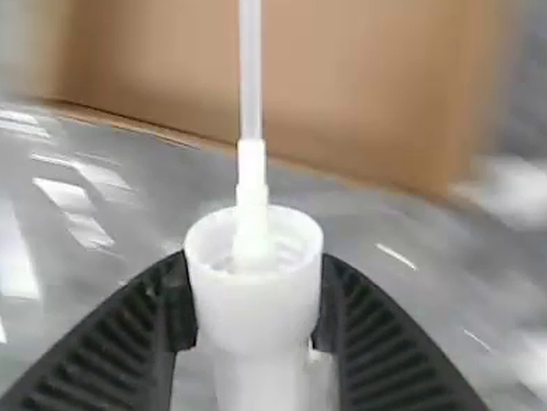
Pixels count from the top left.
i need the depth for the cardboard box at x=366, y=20 Around 26.0 centimeters
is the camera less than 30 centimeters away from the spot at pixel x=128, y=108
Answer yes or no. Yes
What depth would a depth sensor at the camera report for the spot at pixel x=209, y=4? Around 25.2 centimeters
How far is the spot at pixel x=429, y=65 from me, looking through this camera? Around 26.5 centimeters
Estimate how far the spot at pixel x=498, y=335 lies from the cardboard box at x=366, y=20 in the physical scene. Around 15.3 centimeters
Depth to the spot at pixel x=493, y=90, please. Around 27.4 centimeters
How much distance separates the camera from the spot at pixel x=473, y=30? Around 26.5 centimeters
